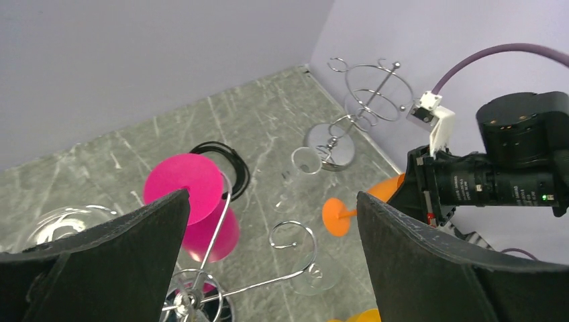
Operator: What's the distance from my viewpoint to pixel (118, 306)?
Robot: Approximately 87 mm.
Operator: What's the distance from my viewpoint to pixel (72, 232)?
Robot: Approximately 531 mm.
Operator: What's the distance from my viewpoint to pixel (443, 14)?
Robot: Approximately 616 mm.
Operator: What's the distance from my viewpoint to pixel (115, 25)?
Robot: Approximately 488 mm.
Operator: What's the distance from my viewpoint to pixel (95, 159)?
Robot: Approximately 611 mm.
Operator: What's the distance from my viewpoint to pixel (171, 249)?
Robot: Approximately 127 mm.
